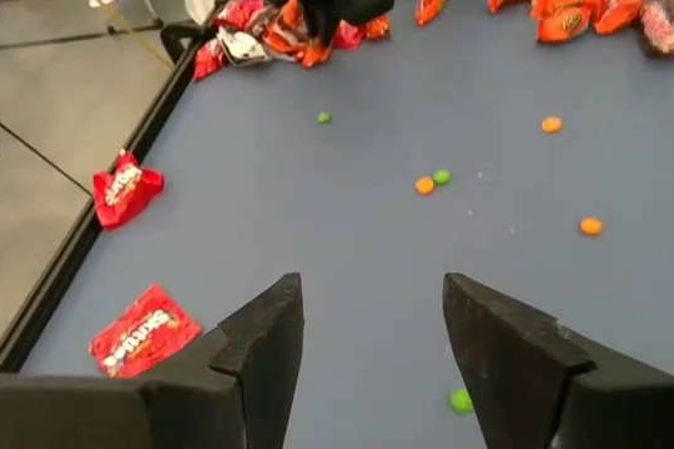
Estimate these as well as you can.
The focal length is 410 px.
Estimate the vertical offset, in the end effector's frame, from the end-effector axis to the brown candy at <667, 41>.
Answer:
9.2 cm up.
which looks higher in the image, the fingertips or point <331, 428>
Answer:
The fingertips.
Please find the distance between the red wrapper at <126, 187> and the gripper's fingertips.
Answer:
39.4 cm.
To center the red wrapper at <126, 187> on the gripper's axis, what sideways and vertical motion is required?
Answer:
23.2 cm left / 4.9 cm down.
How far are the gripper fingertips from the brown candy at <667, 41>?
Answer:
44.7 cm.
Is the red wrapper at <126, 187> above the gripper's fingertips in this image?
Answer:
Yes.
